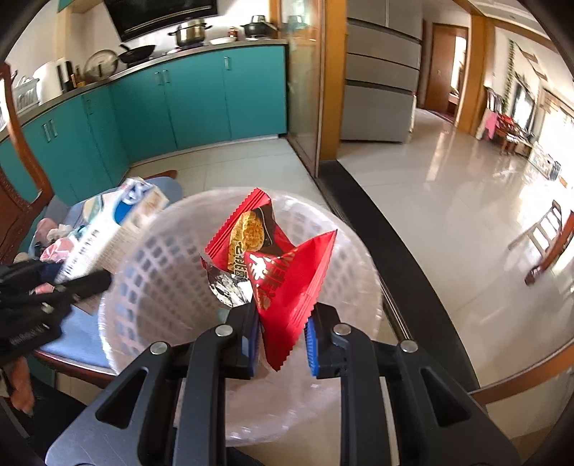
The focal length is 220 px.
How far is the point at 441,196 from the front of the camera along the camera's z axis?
1154mm

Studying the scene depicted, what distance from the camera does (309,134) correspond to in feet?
3.773

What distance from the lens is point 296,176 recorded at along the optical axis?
4.066ft

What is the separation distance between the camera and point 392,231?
898 mm

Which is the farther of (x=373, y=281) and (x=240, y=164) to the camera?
(x=240, y=164)

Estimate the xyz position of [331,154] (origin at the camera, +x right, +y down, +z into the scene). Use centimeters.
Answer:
(30.7, -50.0, 133.4)

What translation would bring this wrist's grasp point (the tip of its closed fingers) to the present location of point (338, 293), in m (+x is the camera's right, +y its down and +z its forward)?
(0.062, 0.033, 0.111)

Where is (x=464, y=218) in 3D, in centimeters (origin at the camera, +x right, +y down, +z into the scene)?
(111.8, -8.7, 102.4)

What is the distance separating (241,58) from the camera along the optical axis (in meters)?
1.121

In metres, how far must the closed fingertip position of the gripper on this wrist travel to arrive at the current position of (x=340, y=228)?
0.132

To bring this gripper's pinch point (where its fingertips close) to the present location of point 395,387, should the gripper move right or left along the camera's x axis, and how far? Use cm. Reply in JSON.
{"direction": "right", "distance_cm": 3.8}

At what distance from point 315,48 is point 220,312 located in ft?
3.647

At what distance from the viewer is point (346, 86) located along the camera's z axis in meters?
1.243

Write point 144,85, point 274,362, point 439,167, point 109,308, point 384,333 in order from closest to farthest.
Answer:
point 274,362 → point 109,308 → point 384,333 → point 144,85 → point 439,167

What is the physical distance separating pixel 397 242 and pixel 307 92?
909mm

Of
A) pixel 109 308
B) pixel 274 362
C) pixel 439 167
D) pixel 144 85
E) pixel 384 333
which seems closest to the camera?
pixel 274 362

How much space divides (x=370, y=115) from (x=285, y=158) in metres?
0.768

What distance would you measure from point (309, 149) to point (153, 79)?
3.927 feet

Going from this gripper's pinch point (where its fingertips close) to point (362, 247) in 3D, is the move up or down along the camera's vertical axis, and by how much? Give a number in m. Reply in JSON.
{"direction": "up", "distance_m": 0.022}

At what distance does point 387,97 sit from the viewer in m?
1.325

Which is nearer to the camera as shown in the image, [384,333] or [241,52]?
[384,333]

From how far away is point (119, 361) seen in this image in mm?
125

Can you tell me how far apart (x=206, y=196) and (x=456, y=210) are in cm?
142.5

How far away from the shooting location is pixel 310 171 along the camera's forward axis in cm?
123.6

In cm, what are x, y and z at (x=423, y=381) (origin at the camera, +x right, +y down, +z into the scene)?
(4.4, 4.7, 4.7)

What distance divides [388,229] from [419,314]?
417mm

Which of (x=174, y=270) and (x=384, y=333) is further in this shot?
(x=384, y=333)
